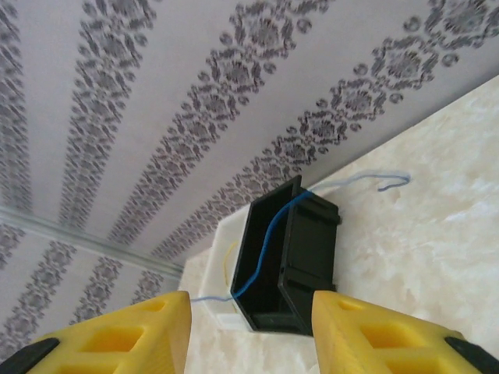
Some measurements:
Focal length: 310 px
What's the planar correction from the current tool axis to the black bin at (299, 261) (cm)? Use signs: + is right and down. 5.5, 14.9
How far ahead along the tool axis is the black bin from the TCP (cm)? 20.6
